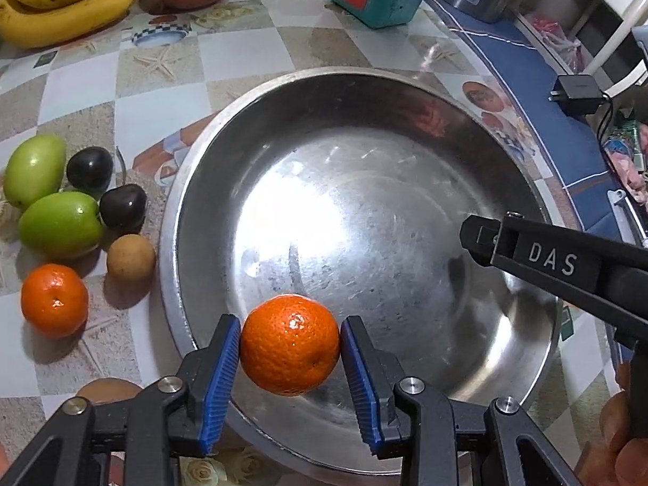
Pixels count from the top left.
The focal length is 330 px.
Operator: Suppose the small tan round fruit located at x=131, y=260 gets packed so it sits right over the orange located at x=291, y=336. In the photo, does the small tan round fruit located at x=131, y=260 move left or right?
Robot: right
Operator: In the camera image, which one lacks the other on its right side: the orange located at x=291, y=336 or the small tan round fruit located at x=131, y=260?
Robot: the orange
